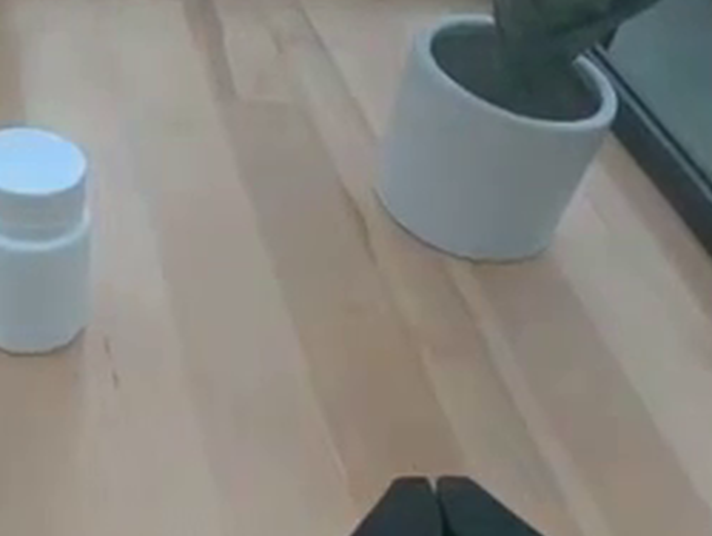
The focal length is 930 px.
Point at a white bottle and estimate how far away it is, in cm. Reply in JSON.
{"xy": [24, 206], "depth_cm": 28.4}
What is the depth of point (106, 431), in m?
0.313
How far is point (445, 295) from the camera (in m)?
0.408
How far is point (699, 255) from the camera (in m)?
0.481
